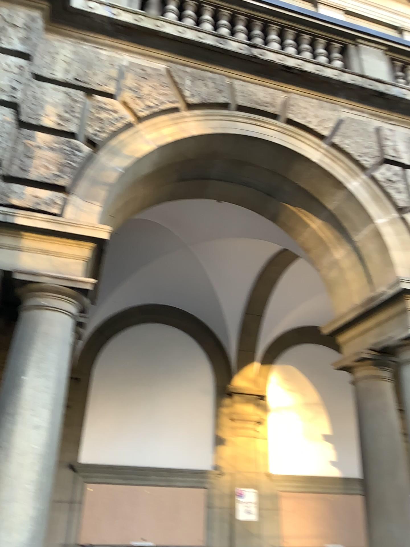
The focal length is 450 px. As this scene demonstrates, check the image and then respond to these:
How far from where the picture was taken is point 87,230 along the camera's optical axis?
316 cm

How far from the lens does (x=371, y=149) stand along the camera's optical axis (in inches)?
172

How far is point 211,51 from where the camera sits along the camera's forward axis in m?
4.38

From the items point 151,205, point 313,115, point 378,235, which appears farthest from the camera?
point 151,205

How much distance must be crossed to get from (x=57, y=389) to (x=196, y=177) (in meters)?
2.64

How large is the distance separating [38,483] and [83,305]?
1.13 metres

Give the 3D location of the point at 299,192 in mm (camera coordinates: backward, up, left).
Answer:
(-4645, 774, -972)

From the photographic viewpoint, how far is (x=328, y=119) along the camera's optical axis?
14.4ft

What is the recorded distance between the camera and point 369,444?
159 inches

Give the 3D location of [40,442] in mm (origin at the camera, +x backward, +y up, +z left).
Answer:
(-2598, -1000, 938)

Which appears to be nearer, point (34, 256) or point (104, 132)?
point (34, 256)

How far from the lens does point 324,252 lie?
15.9 ft

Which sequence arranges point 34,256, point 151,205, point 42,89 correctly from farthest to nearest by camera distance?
point 151,205, point 42,89, point 34,256

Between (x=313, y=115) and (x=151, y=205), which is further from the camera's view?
(x=151, y=205)

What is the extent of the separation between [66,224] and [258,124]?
6.90ft

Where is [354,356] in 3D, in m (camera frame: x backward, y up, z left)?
(-4.38, -0.86, -1.45)

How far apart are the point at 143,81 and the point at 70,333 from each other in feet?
7.77

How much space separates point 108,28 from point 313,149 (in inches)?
86.1

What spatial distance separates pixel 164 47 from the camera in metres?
4.25

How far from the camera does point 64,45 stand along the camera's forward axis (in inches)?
156

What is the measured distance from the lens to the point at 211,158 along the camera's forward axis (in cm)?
439

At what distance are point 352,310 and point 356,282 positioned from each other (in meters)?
0.29
